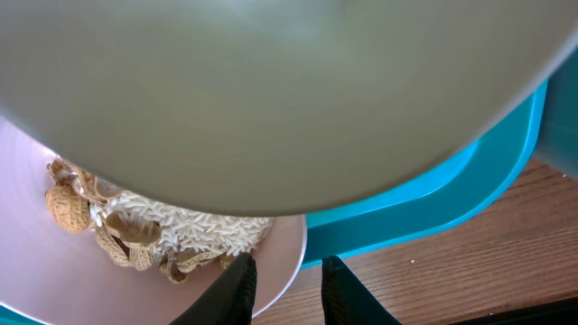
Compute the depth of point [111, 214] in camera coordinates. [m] That's 0.123 m.
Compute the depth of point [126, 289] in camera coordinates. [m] That's 0.136 m.
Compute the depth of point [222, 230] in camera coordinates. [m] That's 0.124 m.
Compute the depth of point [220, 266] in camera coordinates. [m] That's 0.137 m.
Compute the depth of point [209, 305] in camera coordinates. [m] That's 0.061 m.
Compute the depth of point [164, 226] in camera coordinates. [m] That's 0.124 m.
